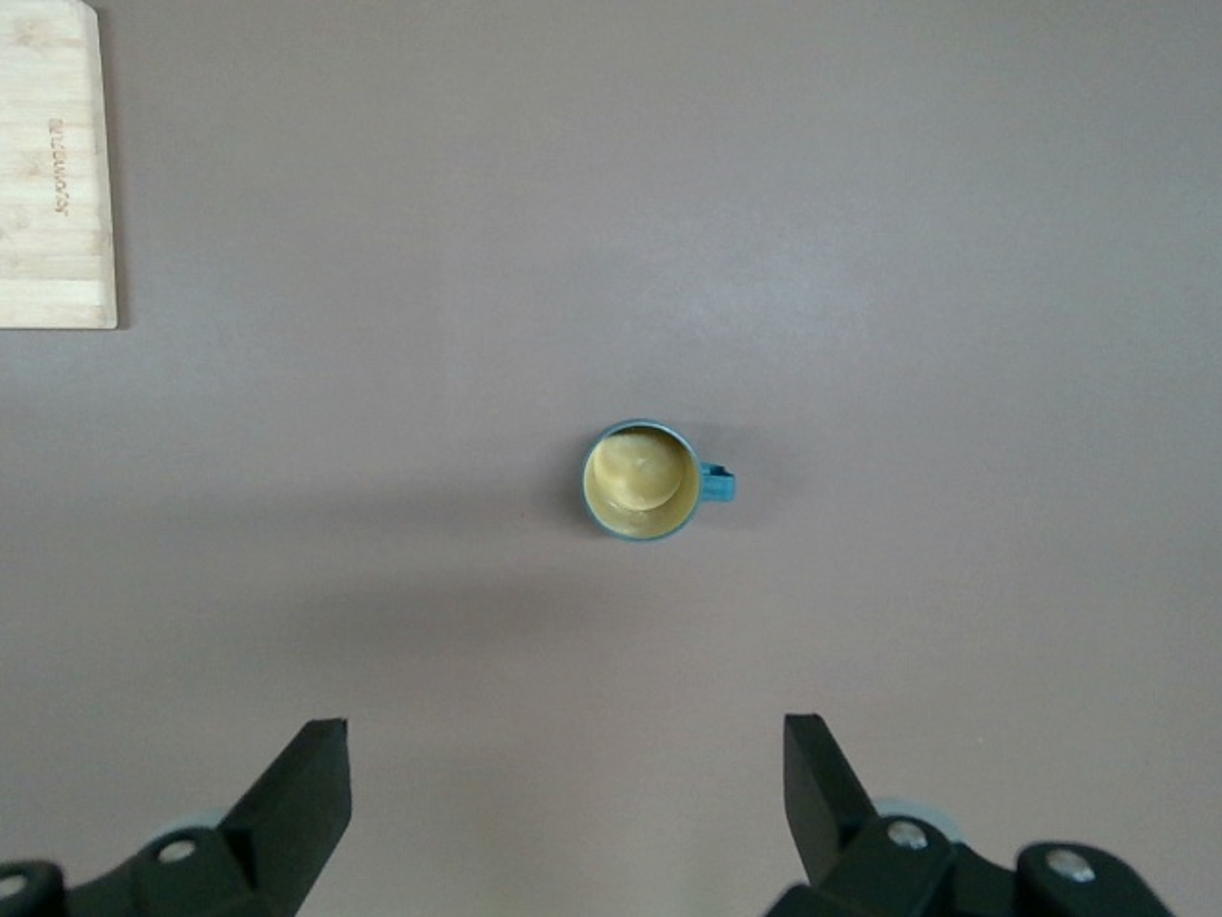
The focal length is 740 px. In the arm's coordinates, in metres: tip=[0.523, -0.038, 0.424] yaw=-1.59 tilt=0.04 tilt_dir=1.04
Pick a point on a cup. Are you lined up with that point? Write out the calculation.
Cup: pixel (646, 482)
Where the gripper would land: (615, 484)
Error right in the image: about 0.025 m
Error up in the image: about 0.001 m
Image right, in the arm's axes = (cos(yaw), sin(yaw)) = (cos(-1.59), sin(-1.59)) = (-0.019, -1.000)
Image up, in the arm's axes = (-sin(yaw), cos(yaw)) = (1.000, -0.019)
Move = error right * image right + error up * image up = 0.025 * (-0.019, -1.000) + 0.001 * (1.000, -0.019) = (0.001, -0.025) m
Goal = tip + move = (0.523, -0.038) + (0.001, -0.025) = (0.524, -0.063) m
Distance to move = sqrt(0.001^2 + (-0.025)^2) = 0.025 m
Lined up (within 0.02 m)? 0.025 >= 0.02, so no
